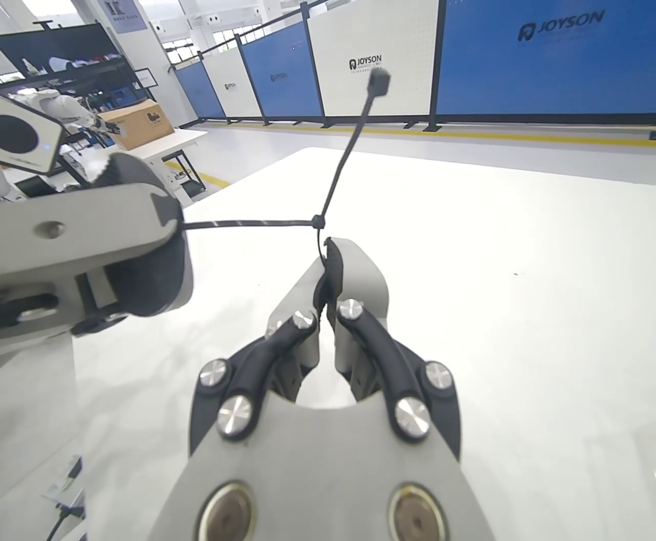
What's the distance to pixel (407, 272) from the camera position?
Approximately 263 mm.
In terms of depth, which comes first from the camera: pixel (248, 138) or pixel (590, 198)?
The closer one is pixel (590, 198).
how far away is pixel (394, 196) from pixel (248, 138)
approx 3332 mm
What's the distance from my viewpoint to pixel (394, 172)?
Somewhere near 425 mm.
